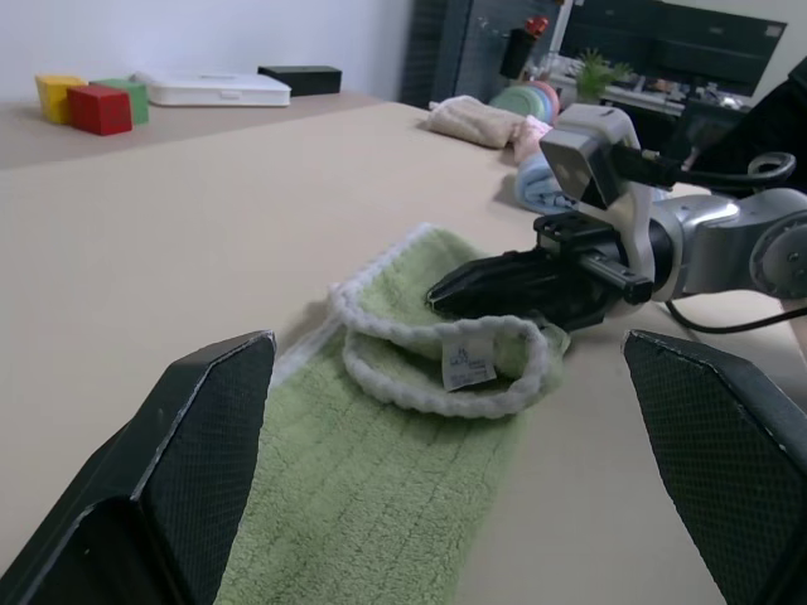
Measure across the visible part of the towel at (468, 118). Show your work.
Real span: about 13.1 cm
Edge pixels: (430, 107), (514, 132)
Span in pixels = sqrt((514 - 430)^2 + (132 - 107)^2) = 88 px
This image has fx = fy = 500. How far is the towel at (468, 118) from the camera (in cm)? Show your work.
Depth = focal length * real span / span in pixels = 500 * 13.1 / 88 = 74.4 cm
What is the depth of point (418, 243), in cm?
29.6
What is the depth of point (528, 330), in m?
0.209
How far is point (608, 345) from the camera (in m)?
0.312
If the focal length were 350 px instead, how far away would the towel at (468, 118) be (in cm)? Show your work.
Depth = focal length * real span / span in pixels = 350 * 13.1 / 88 = 52.1 cm
